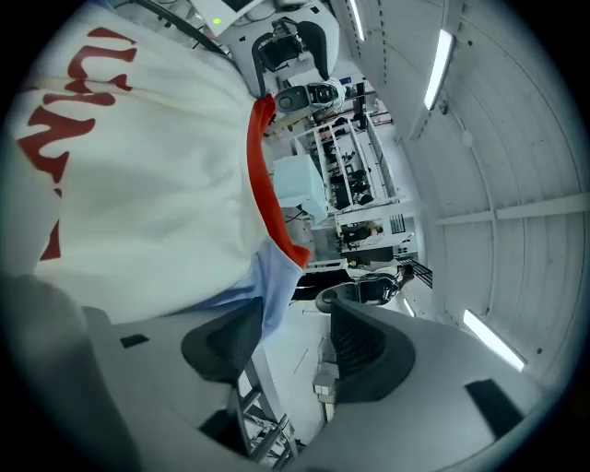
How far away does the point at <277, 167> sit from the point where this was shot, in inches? 65.4 inches.
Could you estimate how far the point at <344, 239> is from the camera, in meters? 4.476 meters.
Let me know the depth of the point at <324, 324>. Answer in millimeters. 3076 millimeters.
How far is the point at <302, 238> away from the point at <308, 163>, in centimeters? 149.3 centimeters.
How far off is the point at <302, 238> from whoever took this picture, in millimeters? 2694 millimeters.
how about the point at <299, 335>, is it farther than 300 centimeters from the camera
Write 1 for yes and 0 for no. 0
